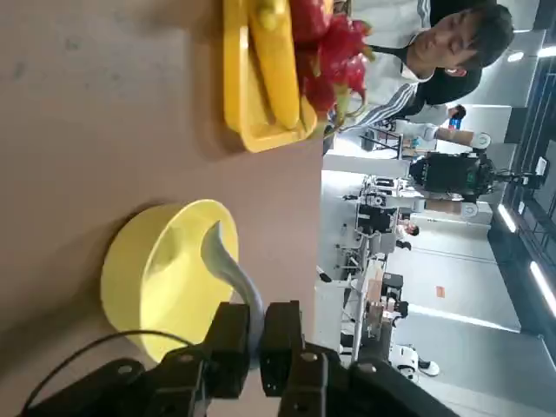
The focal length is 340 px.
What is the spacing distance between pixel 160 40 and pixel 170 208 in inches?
4.79

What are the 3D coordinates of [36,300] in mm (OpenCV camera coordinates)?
(-133, 48, 181)

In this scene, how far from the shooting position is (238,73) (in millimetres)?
294

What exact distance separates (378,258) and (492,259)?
2369mm

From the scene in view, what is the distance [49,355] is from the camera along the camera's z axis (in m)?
0.193

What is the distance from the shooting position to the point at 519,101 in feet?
17.749

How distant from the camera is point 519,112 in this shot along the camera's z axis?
5486 millimetres

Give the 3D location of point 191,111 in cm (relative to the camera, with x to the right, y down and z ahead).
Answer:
(-7.6, -8.5, 28.4)

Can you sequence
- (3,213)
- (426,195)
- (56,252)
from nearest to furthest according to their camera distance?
(3,213) < (56,252) < (426,195)

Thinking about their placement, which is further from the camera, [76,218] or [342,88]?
[342,88]

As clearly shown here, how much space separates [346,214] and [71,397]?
19.002 feet

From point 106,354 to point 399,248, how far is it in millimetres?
7009

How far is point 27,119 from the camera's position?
16.5 centimetres

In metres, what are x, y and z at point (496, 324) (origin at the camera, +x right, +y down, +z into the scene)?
(3.405, 1.776, 5.253)

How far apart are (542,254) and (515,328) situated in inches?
49.12

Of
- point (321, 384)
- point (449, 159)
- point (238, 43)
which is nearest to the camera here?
point (321, 384)

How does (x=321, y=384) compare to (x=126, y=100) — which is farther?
(x=126, y=100)

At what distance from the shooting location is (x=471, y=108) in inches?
223.62

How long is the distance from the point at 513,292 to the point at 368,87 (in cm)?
601.8

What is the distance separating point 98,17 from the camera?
0.192m

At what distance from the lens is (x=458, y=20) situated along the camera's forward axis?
107.0cm

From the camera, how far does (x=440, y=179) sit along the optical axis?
201.9 cm

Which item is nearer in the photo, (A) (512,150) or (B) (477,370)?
(B) (477,370)
